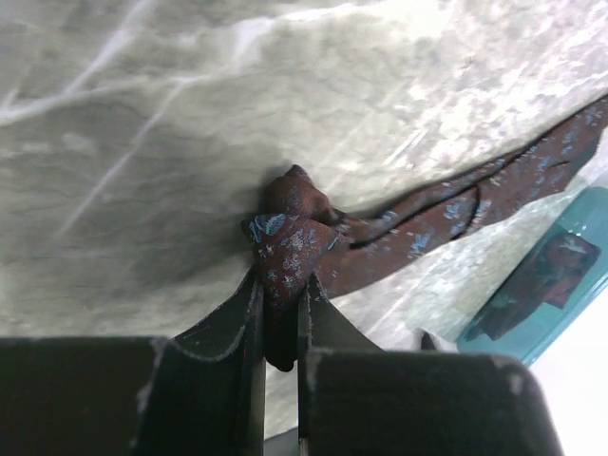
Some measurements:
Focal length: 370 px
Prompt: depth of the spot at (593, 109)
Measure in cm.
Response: approx. 31.3 cm

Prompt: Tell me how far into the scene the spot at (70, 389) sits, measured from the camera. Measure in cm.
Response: approx. 3.2 cm

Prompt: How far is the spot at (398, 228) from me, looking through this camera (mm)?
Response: approx. 213 mm

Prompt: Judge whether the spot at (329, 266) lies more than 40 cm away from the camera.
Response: no

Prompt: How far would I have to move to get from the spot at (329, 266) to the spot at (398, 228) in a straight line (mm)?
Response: approx. 55 mm

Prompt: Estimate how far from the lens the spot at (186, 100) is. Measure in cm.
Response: approx. 11.0 cm

